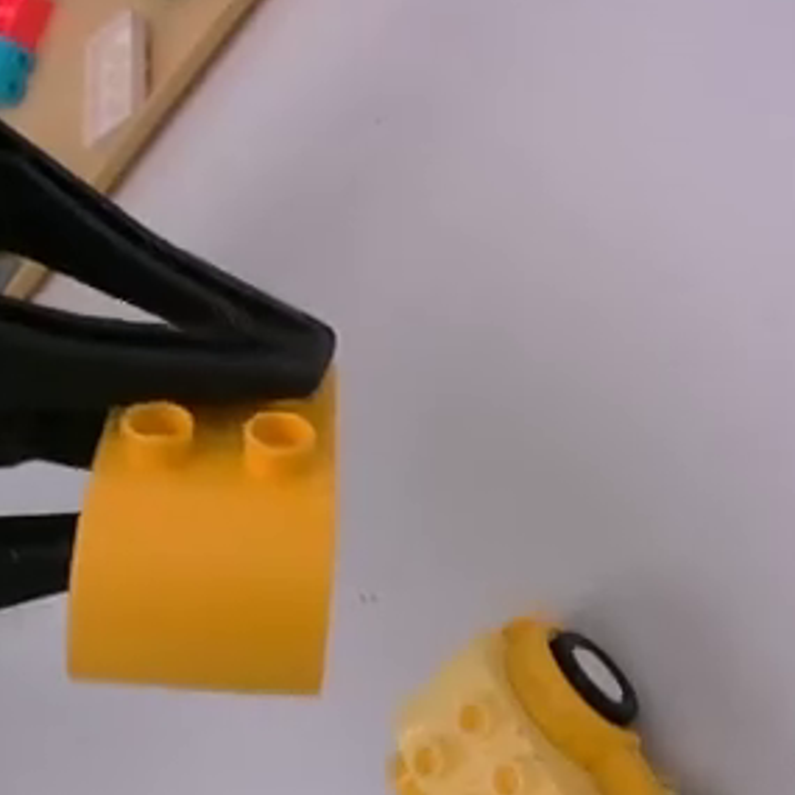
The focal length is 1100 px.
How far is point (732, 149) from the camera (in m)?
0.300
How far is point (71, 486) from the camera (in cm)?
45.5
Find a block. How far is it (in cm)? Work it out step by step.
Position in the image: (199, 587)
Opposite edges: (195, 688), (209, 407)
Size in the image = √((209 - 195)² + (688 - 407)²) = 281 px
Actual size ≈ 3.7 cm
Distance = focal length × actual size / size in the image = 1100 × 3.7 / 281 = 14.5 cm
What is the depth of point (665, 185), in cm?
31.1
